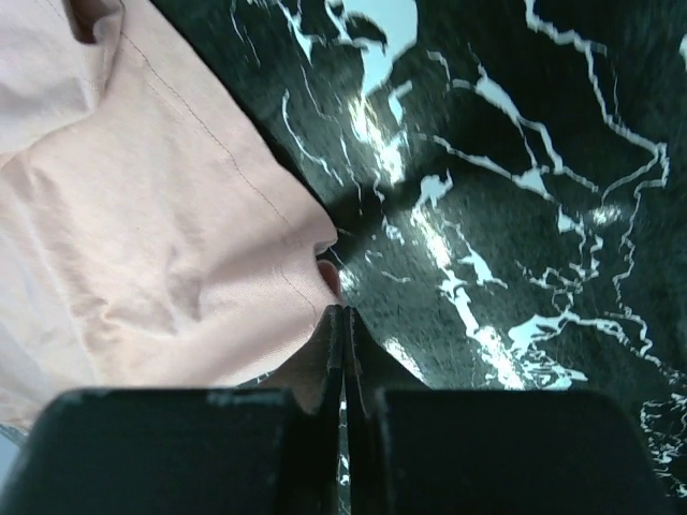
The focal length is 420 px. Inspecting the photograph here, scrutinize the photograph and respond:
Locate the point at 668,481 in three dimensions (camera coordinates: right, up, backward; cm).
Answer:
(16.1, -11.0, -20.9)

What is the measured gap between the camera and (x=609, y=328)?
0.547ft

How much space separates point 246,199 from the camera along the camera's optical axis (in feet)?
0.606

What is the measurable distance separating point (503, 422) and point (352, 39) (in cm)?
13.3

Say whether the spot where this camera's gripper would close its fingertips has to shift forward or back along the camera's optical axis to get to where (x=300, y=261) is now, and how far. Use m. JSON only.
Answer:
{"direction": "forward", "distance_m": 0.043}

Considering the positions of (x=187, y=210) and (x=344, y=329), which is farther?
(x=187, y=210)

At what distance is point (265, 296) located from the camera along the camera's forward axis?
0.680 feet

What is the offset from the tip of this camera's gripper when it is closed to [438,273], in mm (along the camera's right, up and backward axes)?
(40, 15, -30)

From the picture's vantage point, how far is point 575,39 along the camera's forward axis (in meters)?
0.115

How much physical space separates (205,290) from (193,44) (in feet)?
0.387

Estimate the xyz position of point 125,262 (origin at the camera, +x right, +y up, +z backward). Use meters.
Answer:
(-0.123, 0.000, -0.231)

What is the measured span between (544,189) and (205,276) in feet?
0.531

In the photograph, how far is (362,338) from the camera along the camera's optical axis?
0.111 m

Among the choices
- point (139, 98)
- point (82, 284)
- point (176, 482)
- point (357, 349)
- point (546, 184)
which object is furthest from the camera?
point (82, 284)

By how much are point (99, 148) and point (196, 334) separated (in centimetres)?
11.0

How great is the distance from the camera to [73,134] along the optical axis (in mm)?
192

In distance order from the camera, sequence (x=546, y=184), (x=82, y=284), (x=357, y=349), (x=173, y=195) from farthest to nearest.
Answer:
(x=82, y=284), (x=173, y=195), (x=546, y=184), (x=357, y=349)

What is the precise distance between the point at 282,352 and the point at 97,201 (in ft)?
0.402

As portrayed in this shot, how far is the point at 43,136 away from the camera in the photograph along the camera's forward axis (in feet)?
0.639

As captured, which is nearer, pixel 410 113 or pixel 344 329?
pixel 344 329

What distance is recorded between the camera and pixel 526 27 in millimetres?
117

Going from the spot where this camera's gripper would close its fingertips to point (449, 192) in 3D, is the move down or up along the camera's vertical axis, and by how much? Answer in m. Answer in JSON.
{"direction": "up", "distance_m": 0.045}

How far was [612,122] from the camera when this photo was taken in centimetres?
12.4

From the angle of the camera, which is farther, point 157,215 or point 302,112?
point 157,215

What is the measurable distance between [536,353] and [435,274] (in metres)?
0.060

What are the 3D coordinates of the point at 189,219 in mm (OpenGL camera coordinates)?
(-75, 20, -199)

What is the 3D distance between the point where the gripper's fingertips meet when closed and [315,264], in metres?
0.047
